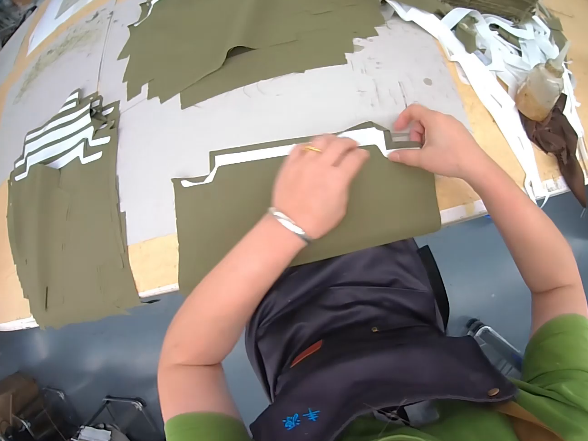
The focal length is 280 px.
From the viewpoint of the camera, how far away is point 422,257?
0.47 metres

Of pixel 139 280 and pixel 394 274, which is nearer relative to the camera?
pixel 139 280

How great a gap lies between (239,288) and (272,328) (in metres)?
0.22

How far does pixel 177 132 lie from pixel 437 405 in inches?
18.29

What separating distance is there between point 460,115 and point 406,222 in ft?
0.60

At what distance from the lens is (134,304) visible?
0.37 m

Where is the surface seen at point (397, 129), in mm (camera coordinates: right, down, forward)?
(132, -120, 335)

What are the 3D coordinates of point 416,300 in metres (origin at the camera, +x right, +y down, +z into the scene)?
(0.199, 0.132, 0.415)

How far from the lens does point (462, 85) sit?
1.126ft

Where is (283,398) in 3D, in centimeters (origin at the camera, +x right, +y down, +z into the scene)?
(-1.7, 19.3, 26.1)

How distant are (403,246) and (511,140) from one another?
10.61 inches

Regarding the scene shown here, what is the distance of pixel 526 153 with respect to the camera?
32.1 centimetres

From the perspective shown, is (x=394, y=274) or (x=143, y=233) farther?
(x=394, y=274)

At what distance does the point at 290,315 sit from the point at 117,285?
0.948ft

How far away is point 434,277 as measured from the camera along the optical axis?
0.44 meters

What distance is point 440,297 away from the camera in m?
0.41

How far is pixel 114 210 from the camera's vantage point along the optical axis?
0.37 meters

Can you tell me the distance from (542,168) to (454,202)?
0.654ft

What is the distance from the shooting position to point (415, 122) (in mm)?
327

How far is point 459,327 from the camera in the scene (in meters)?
0.99
